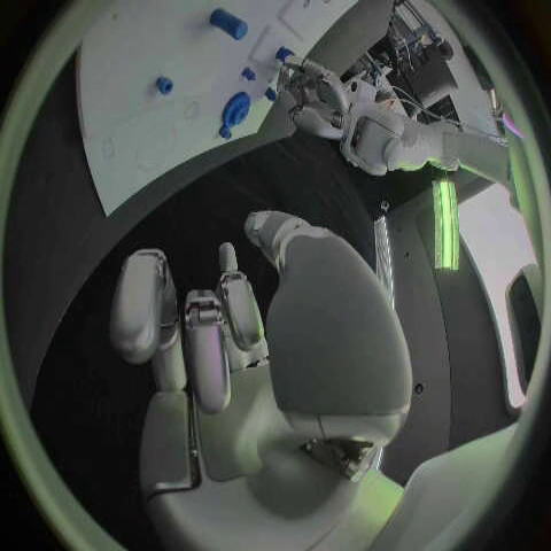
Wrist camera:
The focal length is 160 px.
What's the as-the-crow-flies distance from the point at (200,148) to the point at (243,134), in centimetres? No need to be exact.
About 15 centimetres apart.
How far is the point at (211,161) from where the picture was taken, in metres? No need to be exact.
The point at (211,161) sits about 0.32 metres away.
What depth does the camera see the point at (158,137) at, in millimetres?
The depth is 137 millimetres.
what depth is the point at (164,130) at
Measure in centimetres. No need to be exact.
Maybe 14 centimetres.
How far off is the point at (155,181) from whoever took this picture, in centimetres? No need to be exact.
The camera is 21 centimetres from the point at (155,181).
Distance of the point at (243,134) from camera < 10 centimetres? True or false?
false
